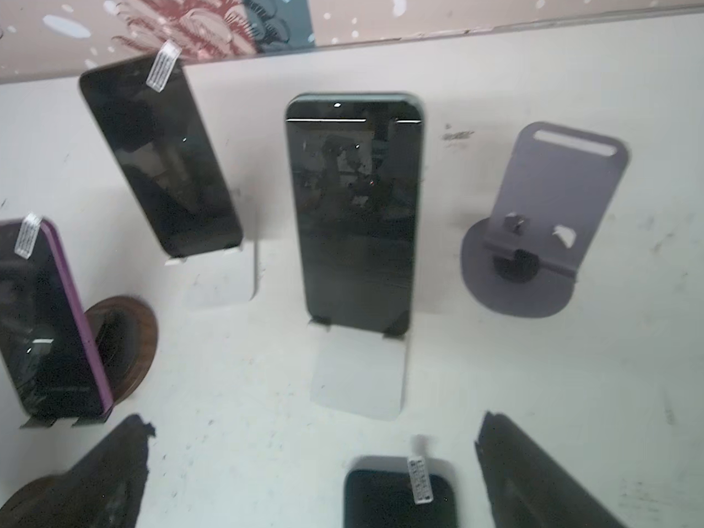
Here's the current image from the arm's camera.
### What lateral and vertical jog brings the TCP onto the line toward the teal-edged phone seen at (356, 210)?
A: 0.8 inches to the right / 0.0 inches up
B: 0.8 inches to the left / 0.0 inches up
A

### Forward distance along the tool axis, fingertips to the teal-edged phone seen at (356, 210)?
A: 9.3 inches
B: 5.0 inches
B

